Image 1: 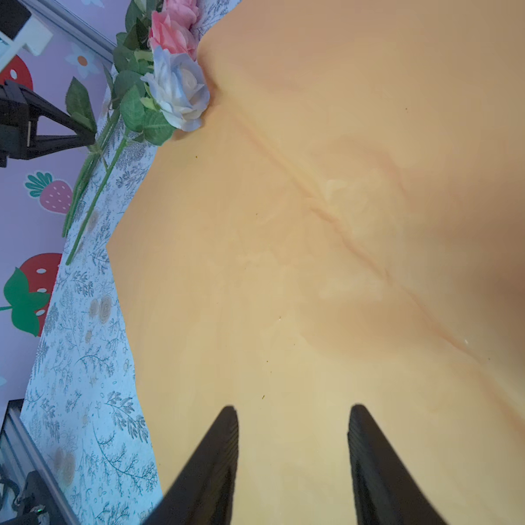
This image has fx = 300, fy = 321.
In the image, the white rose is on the left.
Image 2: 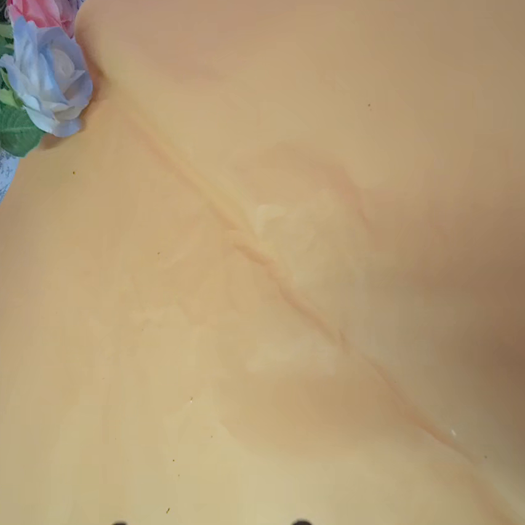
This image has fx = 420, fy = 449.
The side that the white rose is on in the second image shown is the left.
